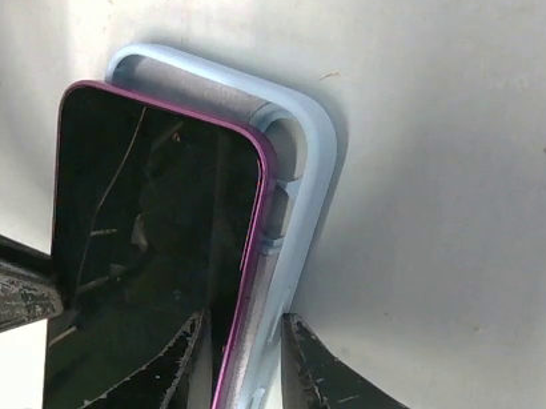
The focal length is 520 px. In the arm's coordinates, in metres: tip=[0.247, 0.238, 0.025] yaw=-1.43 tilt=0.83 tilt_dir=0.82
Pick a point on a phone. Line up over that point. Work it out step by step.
Phone: at (153, 207)
Spot straight below the gripper: (246, 322)
Gap right in the image ≈ -0.025 m
Gap up in the image ≈ 0.033 m
Image right, in the arm's axes = (cos(yaw), sin(yaw)) = (cos(-1.43), sin(-1.43)) = (0.140, -0.990)
Image up, in the arm's axes = (-sin(yaw), cos(yaw)) = (0.990, 0.140)
Move = gap right × image right + gap up × image up = -0.025 × (0.140, -0.990) + 0.033 × (0.990, 0.140) = (0.029, 0.029) m
New position = tip + move = (0.247, 0.238) + (0.029, 0.029) = (0.276, 0.267) m
Length of the move = √(0.029² + 0.029²) = 0.041 m
Lined up to begin with (within 0.02 m)? 0.041 ≥ 0.02, so no
